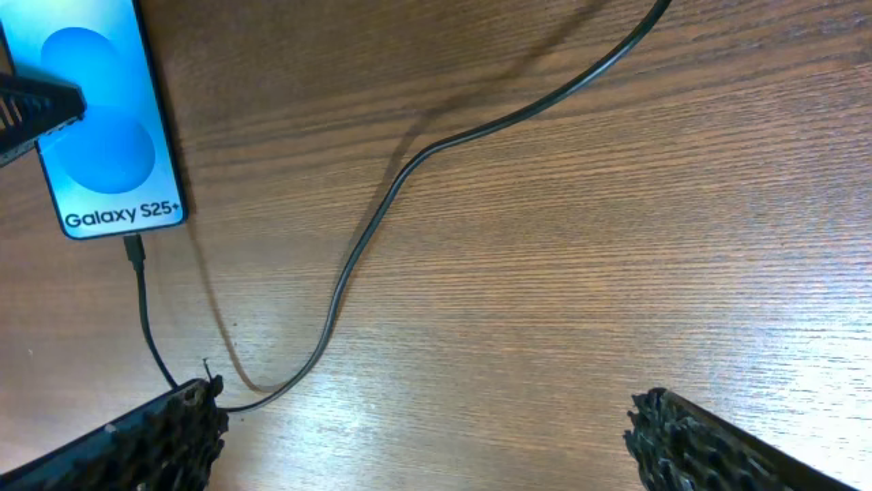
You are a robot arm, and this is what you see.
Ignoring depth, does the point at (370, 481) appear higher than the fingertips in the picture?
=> no
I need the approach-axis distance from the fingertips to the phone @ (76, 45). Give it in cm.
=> 22.5
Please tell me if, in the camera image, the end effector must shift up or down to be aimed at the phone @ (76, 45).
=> up
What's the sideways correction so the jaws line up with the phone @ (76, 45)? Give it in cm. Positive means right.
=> -22.2
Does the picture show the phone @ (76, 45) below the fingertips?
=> no
